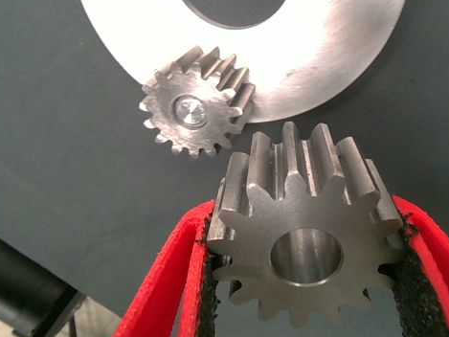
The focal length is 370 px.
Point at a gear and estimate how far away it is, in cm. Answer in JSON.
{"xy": [305, 220], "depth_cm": 7.4}
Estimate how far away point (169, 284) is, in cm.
7.1
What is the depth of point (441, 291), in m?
0.065
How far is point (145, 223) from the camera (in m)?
0.209
